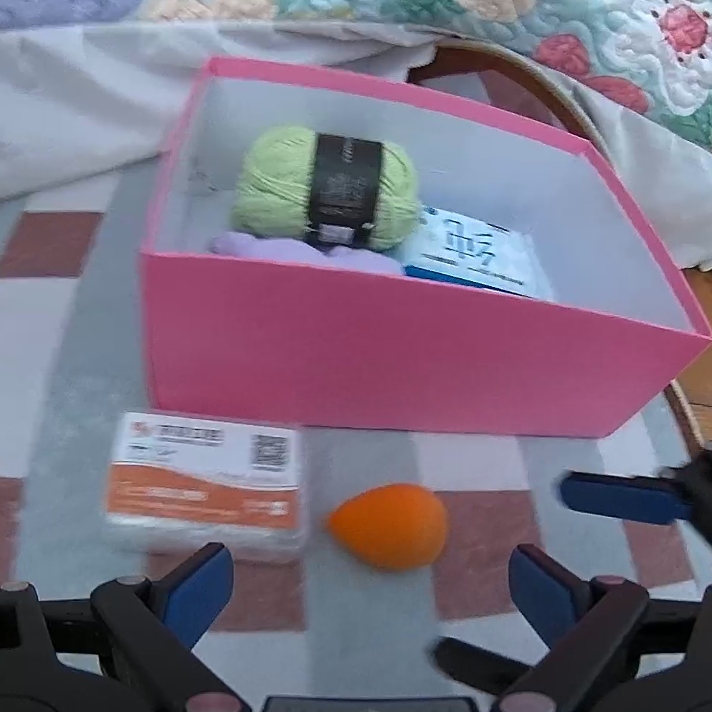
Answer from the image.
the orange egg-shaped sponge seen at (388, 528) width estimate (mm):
53
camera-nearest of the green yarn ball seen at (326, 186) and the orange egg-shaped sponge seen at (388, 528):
orange egg-shaped sponge
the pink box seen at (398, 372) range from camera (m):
0.25
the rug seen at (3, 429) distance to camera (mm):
229
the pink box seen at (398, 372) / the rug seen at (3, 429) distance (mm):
202
